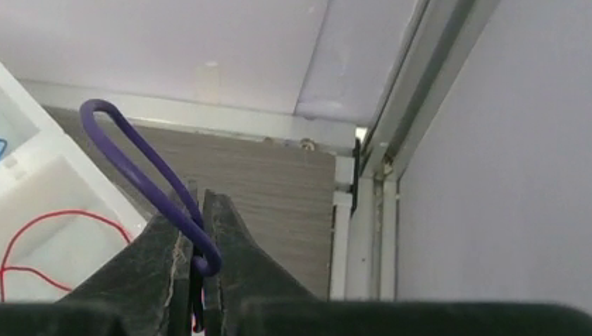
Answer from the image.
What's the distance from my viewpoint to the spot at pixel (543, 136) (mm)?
Roughly 244 mm

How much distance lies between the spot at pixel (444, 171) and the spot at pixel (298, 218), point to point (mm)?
Roughly 105 mm

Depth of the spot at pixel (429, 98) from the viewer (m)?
Roughly 0.392 m

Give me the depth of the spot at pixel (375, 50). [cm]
Roughly 39.9 cm

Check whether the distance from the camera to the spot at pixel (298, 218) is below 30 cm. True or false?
False

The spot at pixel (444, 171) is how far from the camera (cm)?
Roughly 36.6 cm

